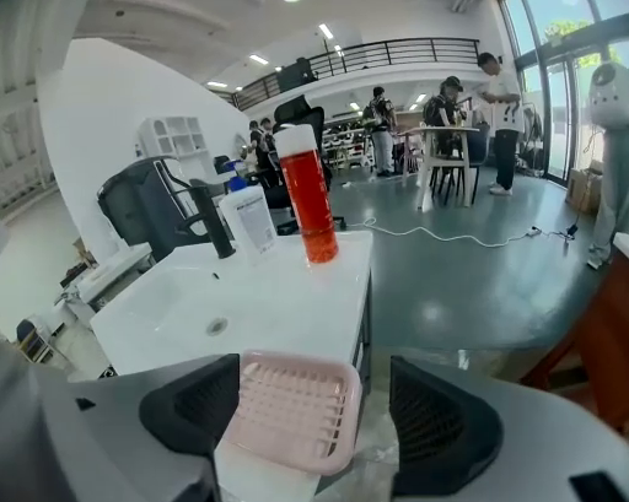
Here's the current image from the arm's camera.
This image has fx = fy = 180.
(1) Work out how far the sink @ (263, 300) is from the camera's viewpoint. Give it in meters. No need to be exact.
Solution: It's 0.26 meters away.
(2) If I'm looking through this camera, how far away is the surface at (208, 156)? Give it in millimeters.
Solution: It's roughly 2762 millimeters from the lens.
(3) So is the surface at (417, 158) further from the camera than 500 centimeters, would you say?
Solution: no
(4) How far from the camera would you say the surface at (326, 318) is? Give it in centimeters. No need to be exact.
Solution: About 21 centimeters from the camera.
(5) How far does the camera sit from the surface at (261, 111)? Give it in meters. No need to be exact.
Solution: Approximately 4.96 meters.
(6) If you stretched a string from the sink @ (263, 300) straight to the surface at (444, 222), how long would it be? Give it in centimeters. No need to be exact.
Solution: 155 centimeters
